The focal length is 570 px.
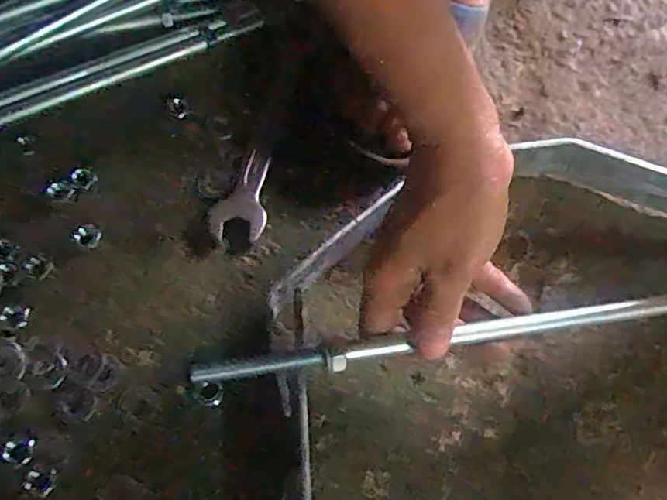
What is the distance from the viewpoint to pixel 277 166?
1.458 ft

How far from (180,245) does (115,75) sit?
157mm

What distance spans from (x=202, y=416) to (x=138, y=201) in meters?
0.17

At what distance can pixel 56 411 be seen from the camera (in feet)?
1.19

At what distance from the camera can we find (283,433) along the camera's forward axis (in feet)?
1.18

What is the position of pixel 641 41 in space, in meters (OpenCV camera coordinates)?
(0.287, -0.195, 0.531)

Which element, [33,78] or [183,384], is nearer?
[183,384]

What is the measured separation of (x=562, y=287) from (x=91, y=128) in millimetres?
377

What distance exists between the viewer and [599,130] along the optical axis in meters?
0.49

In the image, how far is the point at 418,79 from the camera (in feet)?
1.04

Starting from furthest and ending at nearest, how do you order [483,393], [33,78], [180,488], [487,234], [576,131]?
[576,131] → [33,78] → [483,393] → [180,488] → [487,234]

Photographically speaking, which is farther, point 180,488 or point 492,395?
point 492,395

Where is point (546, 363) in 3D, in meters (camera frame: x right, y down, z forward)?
(0.150, 0.080, 0.402)

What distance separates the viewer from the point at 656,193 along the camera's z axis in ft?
1.44

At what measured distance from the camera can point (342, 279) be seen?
0.41m

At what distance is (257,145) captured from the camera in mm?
453

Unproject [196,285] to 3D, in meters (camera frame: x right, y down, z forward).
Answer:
(-0.096, 0.025, 0.401)

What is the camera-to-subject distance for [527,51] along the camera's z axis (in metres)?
0.52

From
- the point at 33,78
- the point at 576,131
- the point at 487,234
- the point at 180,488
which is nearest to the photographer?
the point at 487,234

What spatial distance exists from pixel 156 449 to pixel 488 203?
25.4cm

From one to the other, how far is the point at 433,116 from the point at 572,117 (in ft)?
0.78

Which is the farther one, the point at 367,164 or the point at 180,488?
the point at 367,164

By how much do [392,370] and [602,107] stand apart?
302 mm
